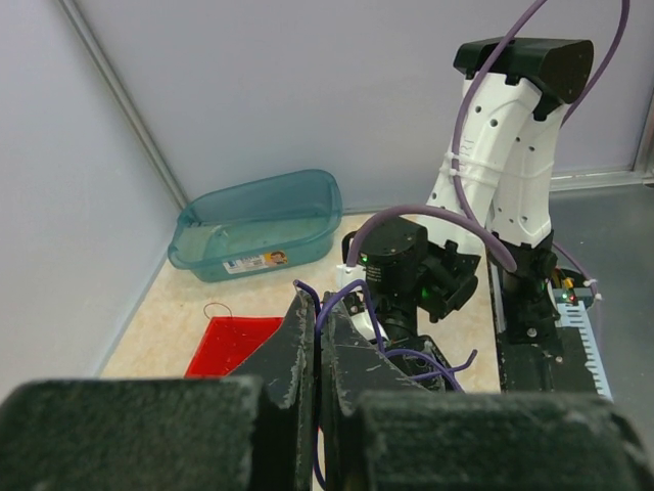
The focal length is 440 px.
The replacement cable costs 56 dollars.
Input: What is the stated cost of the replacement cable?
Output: 56 dollars
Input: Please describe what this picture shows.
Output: A wrist-level view shows dark gripper fingers in the foreground, a white and black robotic arm with purple cables, and a teal plastic tub and a flat red item on a light-coloured table.
Input: Give me the depth of point 633,303.
Output: 67.0 centimetres.
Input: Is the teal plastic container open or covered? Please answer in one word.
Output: Open
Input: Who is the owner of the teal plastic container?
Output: The photo does not show who owns the container.
Input: Please tell me the depth of the tub near 308,196 as seen from the camera.
Output: 101.7 centimetres.
